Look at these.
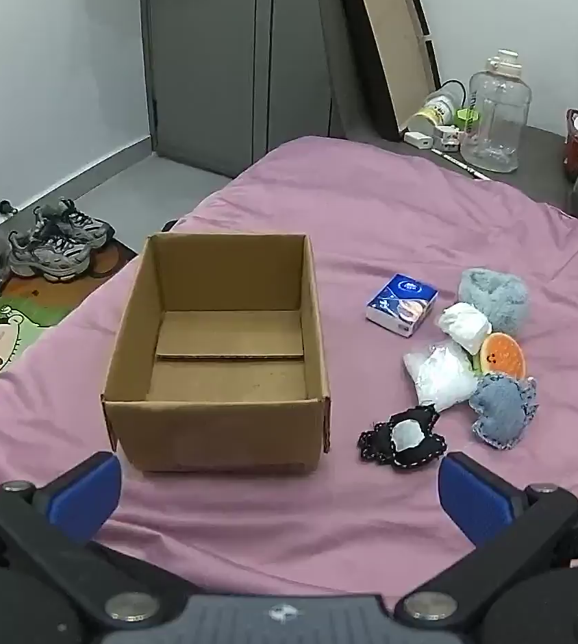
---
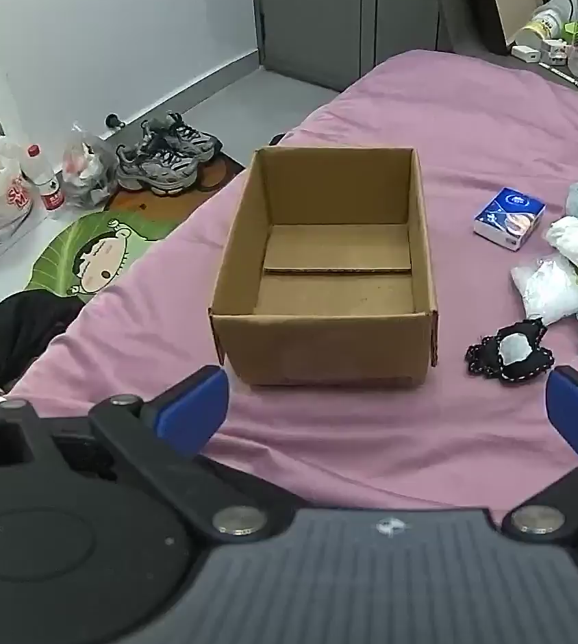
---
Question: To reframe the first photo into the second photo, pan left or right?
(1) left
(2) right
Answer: (1) left

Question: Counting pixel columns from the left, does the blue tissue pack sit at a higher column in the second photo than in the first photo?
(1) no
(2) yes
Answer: (2) yes

